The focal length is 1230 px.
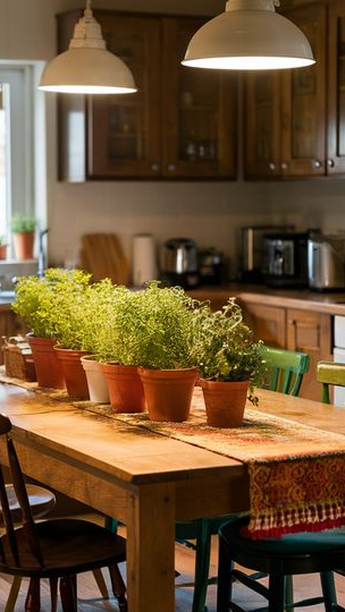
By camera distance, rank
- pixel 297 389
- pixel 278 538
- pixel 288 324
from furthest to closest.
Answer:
pixel 288 324 → pixel 297 389 → pixel 278 538

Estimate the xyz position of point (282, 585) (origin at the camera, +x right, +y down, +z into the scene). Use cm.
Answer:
(30, 77, 338)

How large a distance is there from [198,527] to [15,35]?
3.37 metres

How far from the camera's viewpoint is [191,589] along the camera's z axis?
4524 millimetres

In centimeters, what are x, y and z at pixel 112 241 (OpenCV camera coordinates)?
(-32, -35, 664)

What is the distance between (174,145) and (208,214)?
627mm

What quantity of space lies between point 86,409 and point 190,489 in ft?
2.45

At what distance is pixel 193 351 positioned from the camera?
340cm

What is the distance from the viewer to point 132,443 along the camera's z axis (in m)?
3.15

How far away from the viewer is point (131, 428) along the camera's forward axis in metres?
3.36

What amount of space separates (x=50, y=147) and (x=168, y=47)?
0.81 meters

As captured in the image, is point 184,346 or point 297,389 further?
point 297,389

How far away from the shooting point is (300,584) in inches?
178

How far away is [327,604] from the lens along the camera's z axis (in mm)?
3765

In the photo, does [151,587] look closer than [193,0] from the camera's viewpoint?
Yes

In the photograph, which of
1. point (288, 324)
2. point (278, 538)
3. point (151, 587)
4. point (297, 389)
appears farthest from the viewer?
point (288, 324)

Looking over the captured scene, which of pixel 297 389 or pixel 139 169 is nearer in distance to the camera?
pixel 297 389

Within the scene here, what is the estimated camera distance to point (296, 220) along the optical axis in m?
6.91

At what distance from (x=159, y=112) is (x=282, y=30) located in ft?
10.3

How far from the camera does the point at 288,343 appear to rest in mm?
5987

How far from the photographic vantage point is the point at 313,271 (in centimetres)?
623

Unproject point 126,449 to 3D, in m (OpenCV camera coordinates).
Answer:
(-0.12, 0.36, 3.08)

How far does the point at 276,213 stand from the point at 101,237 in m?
1.10
